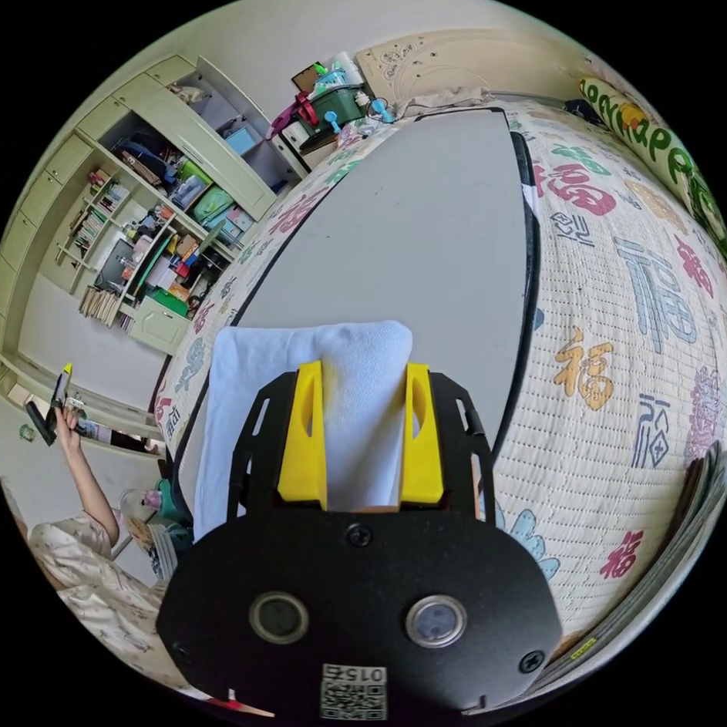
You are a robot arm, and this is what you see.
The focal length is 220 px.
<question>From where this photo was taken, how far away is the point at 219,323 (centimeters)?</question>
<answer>The depth is 79.9 cm.</answer>
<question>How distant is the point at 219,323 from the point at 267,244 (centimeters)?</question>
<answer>About 45.2 cm.</answer>
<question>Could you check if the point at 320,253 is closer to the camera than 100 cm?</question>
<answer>Yes</answer>
